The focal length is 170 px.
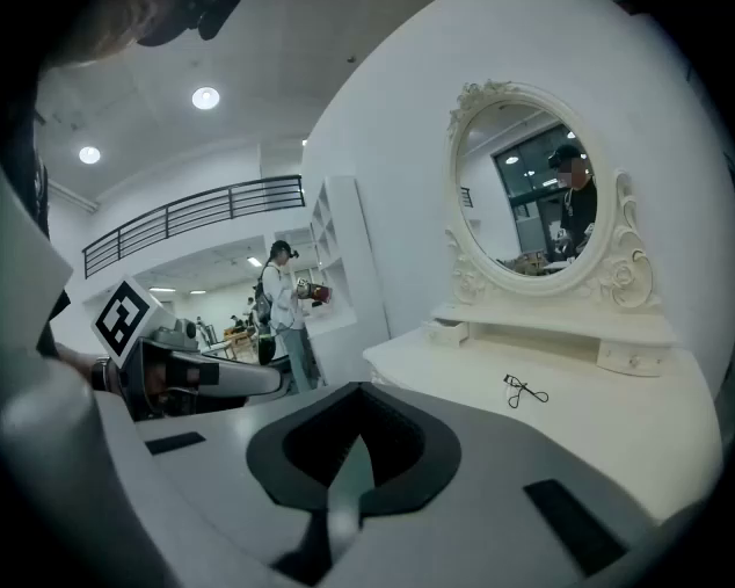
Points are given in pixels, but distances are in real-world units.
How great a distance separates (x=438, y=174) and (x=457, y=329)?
639mm

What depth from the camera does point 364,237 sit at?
1311 mm

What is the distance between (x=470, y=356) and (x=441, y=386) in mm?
162

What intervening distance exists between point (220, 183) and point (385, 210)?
4.30 m

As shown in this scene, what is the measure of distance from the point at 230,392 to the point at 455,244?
754 millimetres

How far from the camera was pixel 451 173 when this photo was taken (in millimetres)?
555

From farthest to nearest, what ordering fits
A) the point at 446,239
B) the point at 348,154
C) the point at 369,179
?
the point at 348,154
the point at 369,179
the point at 446,239

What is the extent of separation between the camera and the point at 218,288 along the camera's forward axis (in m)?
3.72

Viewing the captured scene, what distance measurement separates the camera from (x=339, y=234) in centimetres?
124.1

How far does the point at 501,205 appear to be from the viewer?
470mm

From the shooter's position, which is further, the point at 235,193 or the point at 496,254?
the point at 235,193

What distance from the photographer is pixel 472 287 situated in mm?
611

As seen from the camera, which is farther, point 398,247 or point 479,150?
point 398,247

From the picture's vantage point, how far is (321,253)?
1.81m

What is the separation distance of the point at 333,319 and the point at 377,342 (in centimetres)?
47.0

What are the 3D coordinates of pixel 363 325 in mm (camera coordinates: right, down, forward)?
(-31, 238, 1310)

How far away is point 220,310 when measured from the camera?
3734 millimetres

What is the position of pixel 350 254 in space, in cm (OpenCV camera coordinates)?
(-12.4, -29.2, 127.3)

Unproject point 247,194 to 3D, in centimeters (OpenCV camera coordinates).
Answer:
(-249.0, -208.3, 293.5)

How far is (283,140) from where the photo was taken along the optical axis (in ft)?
11.27

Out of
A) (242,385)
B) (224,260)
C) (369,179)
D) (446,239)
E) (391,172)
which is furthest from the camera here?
(224,260)

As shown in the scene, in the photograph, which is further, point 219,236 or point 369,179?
point 219,236

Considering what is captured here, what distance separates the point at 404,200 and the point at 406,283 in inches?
19.12
